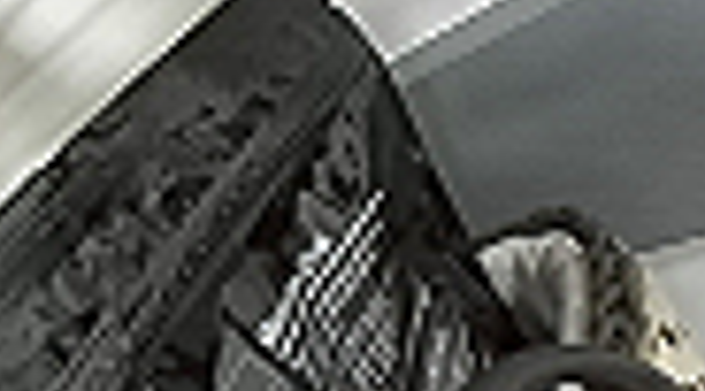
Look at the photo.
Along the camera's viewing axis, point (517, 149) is 0.282 metres out.
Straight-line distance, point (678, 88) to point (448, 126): 0.084 metres.
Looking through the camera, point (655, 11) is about 0.238 metres away.
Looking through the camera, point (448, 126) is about 0.284 metres away.
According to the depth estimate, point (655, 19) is 0.240 metres from the camera.
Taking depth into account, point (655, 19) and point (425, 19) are 0.086 metres apart.
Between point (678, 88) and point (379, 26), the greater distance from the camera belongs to point (379, 26).
